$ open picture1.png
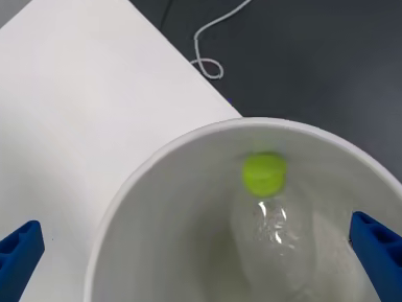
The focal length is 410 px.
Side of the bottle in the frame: right.
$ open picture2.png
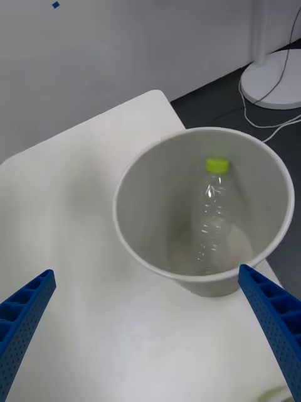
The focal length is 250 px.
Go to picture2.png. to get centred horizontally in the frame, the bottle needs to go left.
